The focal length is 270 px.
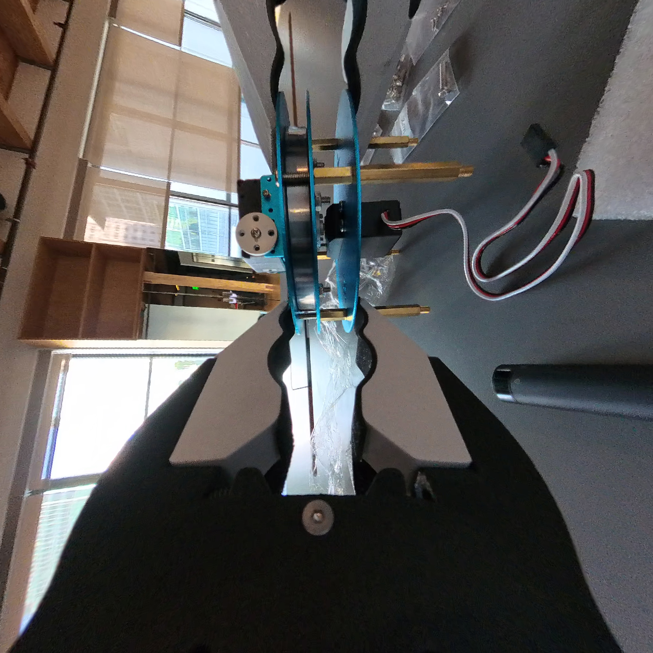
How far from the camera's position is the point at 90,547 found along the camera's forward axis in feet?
0.16

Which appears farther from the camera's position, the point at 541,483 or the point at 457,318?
the point at 457,318

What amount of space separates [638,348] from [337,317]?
0.365 feet

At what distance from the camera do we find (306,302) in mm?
127

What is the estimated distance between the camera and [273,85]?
11.9 centimetres

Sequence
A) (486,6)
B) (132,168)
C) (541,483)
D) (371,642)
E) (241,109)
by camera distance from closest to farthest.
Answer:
1. (371,642)
2. (541,483)
3. (486,6)
4. (132,168)
5. (241,109)

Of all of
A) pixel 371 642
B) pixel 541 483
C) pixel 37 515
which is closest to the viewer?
pixel 371 642

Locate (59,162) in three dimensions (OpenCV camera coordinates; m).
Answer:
(-2.862, -1.756, 2.931)

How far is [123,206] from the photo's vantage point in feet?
10.60

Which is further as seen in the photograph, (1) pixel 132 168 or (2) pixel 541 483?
(1) pixel 132 168

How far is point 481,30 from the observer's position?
0.477 feet

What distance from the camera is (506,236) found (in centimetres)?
13.0

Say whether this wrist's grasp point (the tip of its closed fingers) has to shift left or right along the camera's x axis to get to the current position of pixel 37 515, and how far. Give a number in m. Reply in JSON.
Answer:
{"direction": "left", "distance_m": 2.478}

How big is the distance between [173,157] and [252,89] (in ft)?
14.87

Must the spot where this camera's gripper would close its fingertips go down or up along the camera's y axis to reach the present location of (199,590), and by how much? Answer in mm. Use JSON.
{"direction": "down", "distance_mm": 55}

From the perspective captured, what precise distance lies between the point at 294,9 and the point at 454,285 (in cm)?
72.9

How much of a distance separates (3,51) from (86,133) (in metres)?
0.91

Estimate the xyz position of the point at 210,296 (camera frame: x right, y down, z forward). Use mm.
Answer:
(-1550, -402, 3657)

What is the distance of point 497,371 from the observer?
11.7 centimetres

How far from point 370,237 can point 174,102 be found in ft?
17.18

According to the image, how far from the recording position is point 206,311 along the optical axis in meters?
3.59

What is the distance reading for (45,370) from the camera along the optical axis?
8.205ft

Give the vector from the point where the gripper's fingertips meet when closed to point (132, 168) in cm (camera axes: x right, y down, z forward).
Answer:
(-237.7, -191.8, 319.9)

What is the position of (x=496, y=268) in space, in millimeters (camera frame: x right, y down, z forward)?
(83, -28, 134)

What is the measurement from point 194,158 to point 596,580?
4.73 m

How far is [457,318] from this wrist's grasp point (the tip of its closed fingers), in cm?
7.5

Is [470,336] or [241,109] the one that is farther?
[241,109]
